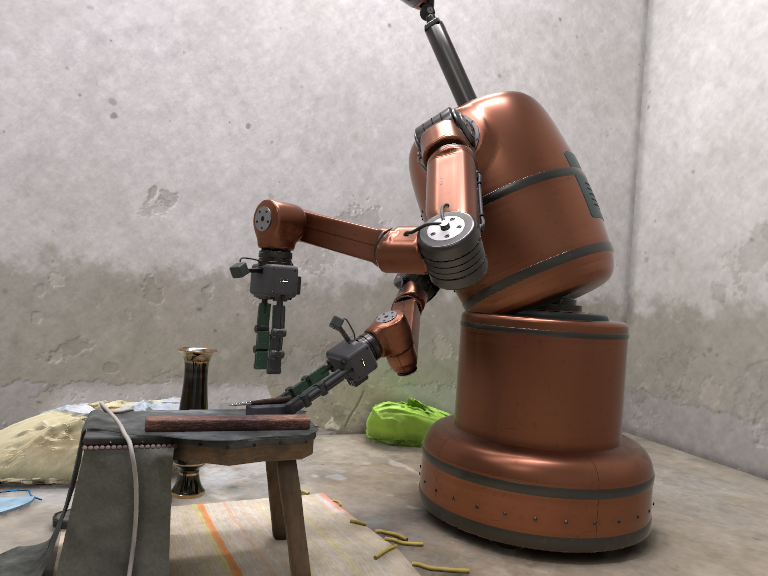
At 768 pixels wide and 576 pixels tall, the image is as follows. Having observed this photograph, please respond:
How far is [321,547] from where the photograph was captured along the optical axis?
1196 millimetres

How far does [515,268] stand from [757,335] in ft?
3.80

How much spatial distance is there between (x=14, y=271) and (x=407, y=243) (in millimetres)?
1321

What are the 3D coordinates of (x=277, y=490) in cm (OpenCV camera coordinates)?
(-20.4, 38.7, 119.5)

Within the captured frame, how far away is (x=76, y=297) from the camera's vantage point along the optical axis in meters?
1.83

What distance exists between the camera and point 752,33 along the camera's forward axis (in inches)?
81.76

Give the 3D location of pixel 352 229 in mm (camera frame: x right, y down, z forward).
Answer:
(-57, -105, 1121)

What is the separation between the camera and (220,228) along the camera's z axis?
1973mm

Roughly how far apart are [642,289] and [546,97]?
83.9cm

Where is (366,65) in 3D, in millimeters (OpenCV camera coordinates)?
(-60, -758, 2128)

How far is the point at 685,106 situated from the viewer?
2323mm

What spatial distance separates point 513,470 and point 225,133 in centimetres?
135.6

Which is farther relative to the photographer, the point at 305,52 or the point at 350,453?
the point at 305,52

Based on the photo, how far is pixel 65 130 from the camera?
181.5 centimetres

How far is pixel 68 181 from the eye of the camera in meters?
1.82

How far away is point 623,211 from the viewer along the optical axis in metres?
2.52

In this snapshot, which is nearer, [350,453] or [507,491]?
[507,491]

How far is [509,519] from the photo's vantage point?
122.5cm

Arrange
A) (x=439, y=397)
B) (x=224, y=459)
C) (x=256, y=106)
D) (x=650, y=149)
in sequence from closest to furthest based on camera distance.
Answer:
1. (x=224, y=459)
2. (x=256, y=106)
3. (x=439, y=397)
4. (x=650, y=149)

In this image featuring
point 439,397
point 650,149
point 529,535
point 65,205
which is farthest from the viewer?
point 650,149

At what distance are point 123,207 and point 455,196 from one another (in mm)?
1206

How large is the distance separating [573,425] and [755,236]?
118.6cm

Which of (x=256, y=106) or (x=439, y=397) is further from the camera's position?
(x=439, y=397)
